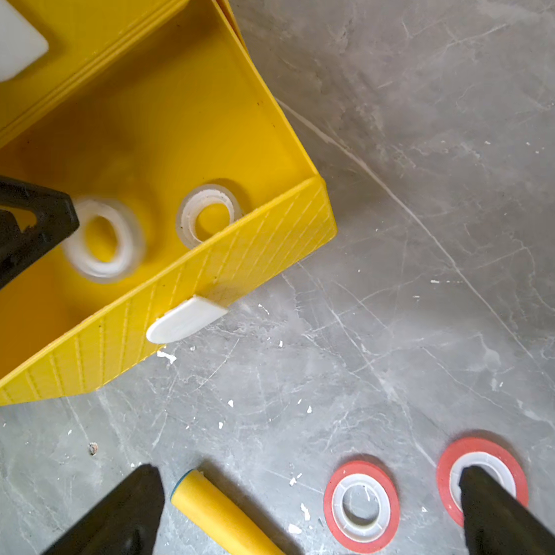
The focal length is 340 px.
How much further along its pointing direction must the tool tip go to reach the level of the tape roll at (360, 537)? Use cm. 7.2 centimetres.
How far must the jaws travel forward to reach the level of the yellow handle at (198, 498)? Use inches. 3.5 inches.
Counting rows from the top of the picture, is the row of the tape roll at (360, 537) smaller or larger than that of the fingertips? Larger.
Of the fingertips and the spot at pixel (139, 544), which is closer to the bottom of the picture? The spot at pixel (139, 544).
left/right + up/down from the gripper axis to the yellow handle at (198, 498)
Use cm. Left 7.6 centimetres, down 14.1 centimetres.
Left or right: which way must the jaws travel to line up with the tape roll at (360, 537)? Right.
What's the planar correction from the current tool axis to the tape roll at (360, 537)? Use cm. Right 3.8 centimetres, down 15.2 centimetres.
